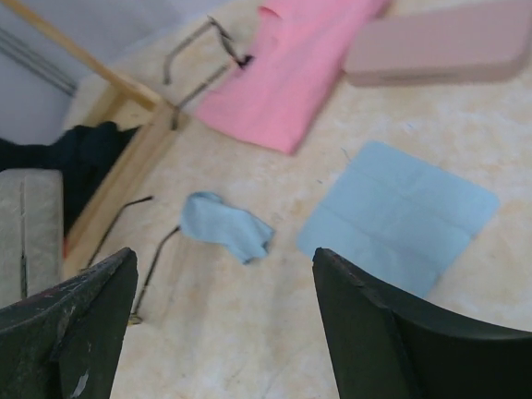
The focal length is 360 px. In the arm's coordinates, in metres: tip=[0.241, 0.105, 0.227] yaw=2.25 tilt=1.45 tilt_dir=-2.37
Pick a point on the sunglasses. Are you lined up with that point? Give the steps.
Sunglasses: pixel (242, 61)
Where the gripper would land if it went straight down: (378, 339)
Error right in the image ≈ -0.102 m
Error up in the image ≈ 0.386 m
Image right, in the arm's axes = (cos(yaw), sin(yaw)) = (cos(2.25), sin(2.25)) = (-0.628, 0.778)
Image up, in the arm's axes = (-sin(yaw), cos(yaw)) = (-0.778, -0.628)
Move = error right × image right + error up × image up = -0.102 × (-0.628, 0.778) + 0.386 × (-0.778, -0.628) = (-0.236, -0.322) m
New position = tip + move = (0.241, 0.105) + (-0.236, -0.322) = (0.005, -0.217) m
Distance to move = √((-0.236)² + (-0.322)²) = 0.399 m
Lined up (within 0.02 m)? 0.399 ≥ 0.02, so no
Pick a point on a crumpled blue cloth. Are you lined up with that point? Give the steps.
Crumpled blue cloth: pixel (223, 223)
Where the gripper would land if it went straight down: (378, 339)
Error right in the image ≈ -0.152 m
Error up in the image ≈ 0.150 m
Image right, in the arm's axes = (cos(yaw), sin(yaw)) = (cos(2.25), sin(2.25)) = (-0.628, 0.778)
Image up, in the arm's axes = (-sin(yaw), cos(yaw)) = (-0.778, -0.628)
Move = error right × image right + error up × image up = -0.152 × (-0.628, 0.778) + 0.150 × (-0.778, -0.628) = (-0.021, -0.212) m
New position = tip + move = (0.241, 0.105) + (-0.021, -0.212) = (0.220, -0.107) m
Distance to move = √((-0.021)² + (-0.212)²) = 0.213 m
Lined up (within 0.02 m)? 0.213 ≥ 0.02, so no
